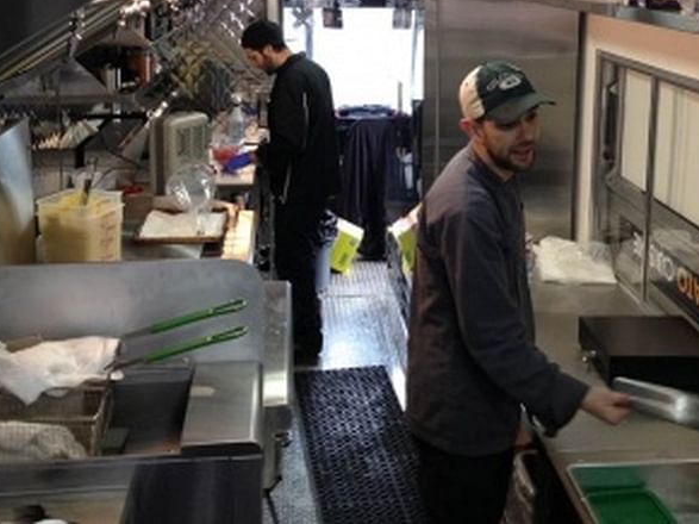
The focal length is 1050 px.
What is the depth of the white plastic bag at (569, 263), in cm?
380.5
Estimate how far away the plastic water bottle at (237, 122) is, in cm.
618.4
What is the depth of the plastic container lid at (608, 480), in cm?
219.5
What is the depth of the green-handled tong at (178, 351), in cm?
209.4
